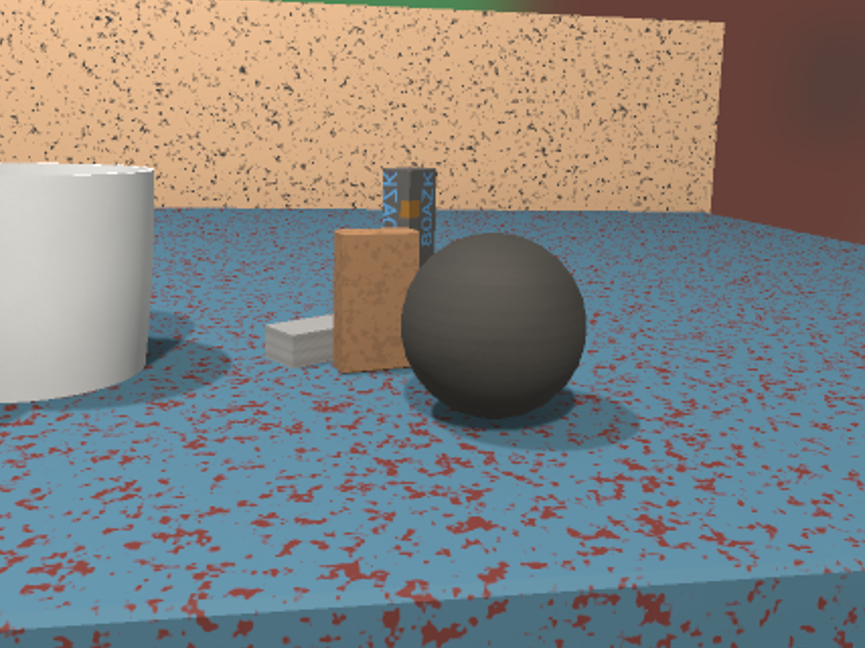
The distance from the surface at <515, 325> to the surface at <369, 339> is 84 mm.
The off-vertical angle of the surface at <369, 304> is 0 deg.
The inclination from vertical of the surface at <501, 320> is 15 deg.
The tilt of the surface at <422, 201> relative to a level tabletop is 90 deg.
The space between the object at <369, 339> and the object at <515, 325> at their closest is 25 mm.
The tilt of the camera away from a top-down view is 76 deg.
